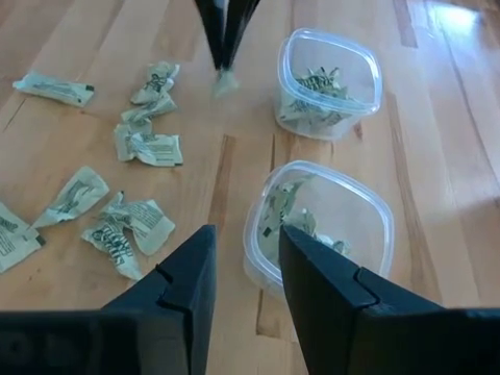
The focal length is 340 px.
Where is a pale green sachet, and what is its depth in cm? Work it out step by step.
Pixel: (73, 93)
Edge pixels: (21, 80), (91, 97)
Span in pixels = sqrt((91 - 21)**2 + (97 - 80)**2) = 72 px
Actual span ~ 6.1 cm
Distance = focal length * actual span / span in pixels = 340 * 6.1 / 72 = 28.8 cm
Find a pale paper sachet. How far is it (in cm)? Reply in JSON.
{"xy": [10, 240], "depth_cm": 21.6}
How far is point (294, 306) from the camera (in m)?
0.092
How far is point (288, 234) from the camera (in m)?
0.097
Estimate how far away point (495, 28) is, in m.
0.486
